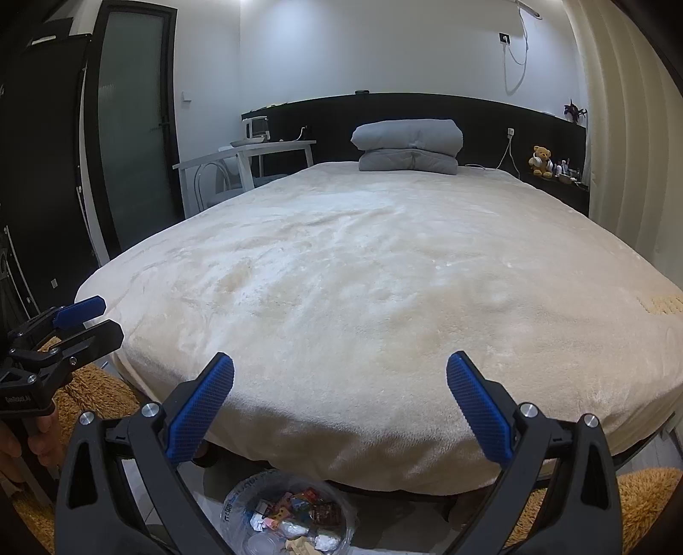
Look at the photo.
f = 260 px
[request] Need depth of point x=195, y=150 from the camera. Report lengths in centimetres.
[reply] Point x=195, y=150 sits about 153.3 centimetres away.
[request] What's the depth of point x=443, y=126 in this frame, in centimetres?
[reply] Depth: 129.8 centimetres.
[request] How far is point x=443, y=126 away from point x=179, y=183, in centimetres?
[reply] 171.1 centimetres
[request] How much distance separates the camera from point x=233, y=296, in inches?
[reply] 13.2 inches from the camera.
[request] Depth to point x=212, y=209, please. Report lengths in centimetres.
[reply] Approximately 82.6 centimetres.
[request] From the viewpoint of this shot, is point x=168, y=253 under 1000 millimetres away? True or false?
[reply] true
